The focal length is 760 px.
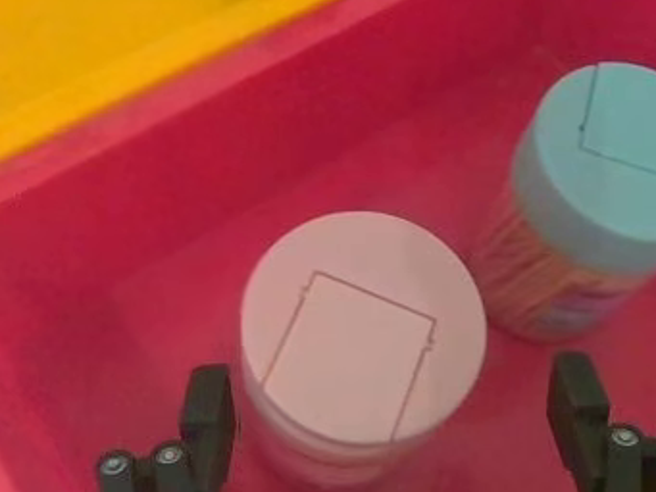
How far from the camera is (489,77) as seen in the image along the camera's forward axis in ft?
0.878

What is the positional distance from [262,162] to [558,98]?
0.295ft

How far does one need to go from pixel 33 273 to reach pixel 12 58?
0.339ft

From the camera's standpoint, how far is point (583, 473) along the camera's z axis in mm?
149

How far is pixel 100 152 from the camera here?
0.580 ft

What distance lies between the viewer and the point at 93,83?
18.4 cm

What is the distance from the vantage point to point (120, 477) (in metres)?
0.148

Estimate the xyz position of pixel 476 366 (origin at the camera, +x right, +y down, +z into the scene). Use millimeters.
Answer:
(29, 23, 146)

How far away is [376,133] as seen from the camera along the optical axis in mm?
254

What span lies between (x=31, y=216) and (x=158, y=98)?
0.040 m

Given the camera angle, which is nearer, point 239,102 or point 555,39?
point 239,102

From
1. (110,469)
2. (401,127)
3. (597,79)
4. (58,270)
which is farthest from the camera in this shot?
(401,127)

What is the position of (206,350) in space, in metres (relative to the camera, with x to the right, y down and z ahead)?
(-0.035, 0.031, 0.225)

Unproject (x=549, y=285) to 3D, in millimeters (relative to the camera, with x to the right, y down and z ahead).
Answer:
(57, 10, 194)

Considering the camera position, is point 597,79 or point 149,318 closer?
point 597,79

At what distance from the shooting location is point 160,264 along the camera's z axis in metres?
0.233

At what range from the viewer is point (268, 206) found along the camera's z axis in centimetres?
24.4

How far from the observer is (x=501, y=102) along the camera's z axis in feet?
0.868

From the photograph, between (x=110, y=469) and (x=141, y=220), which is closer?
(x=110, y=469)

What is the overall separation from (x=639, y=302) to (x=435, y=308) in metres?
0.118

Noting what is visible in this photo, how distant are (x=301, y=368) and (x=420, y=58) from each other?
0.408ft

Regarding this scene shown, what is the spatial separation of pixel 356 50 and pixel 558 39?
0.319ft

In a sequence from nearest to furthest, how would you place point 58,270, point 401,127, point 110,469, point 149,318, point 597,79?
1. point 110,469
2. point 597,79
3. point 58,270
4. point 149,318
5. point 401,127
